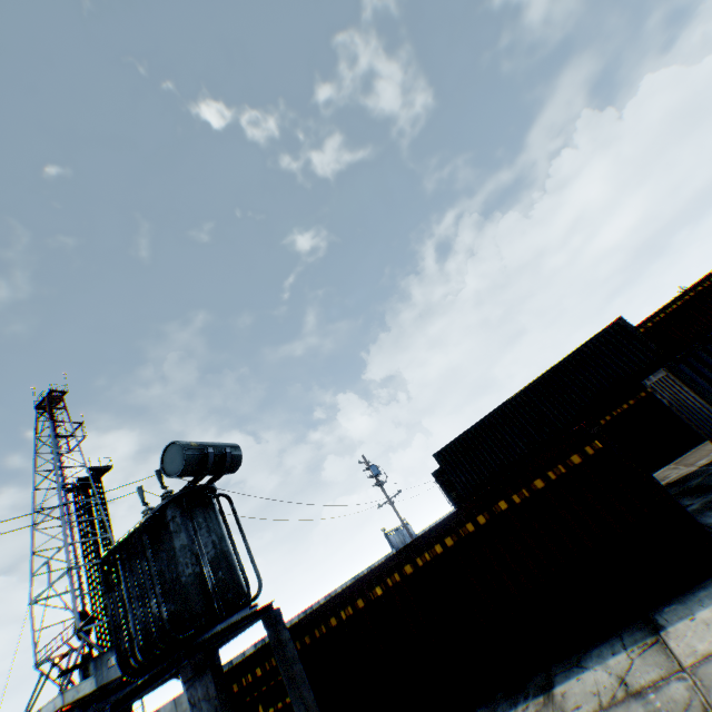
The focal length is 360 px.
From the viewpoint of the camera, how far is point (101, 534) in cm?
3384

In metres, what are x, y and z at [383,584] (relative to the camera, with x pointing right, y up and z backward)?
(0.65, -5.43, -8.46)

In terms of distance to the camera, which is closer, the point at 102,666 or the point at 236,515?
the point at 236,515

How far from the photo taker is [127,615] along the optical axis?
7133 millimetres

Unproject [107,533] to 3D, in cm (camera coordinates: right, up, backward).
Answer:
(-2401, -1713, -3438)

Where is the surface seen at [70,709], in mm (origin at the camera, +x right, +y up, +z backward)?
(-17384, -21518, -21688)

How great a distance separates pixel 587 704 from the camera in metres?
5.15

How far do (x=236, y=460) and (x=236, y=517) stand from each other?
53.2 inches

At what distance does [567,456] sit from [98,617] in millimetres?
42417

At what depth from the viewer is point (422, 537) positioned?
830 cm

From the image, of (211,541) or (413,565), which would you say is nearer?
(211,541)

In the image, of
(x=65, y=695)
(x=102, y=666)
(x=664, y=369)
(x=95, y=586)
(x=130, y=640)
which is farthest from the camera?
(x=95, y=586)

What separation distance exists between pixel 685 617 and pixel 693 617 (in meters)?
0.14

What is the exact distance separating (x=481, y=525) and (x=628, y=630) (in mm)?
2763

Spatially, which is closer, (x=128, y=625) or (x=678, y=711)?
(x=678, y=711)

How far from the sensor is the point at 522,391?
1936 centimetres

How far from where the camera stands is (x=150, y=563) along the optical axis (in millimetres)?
7160

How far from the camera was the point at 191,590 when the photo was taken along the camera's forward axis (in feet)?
23.7

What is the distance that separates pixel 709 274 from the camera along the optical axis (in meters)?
23.3

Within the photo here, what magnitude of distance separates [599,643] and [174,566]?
27.3ft

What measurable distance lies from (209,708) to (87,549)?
39.4m

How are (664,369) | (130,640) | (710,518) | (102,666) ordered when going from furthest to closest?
(102,666), (664,369), (710,518), (130,640)

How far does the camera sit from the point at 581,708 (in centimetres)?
518
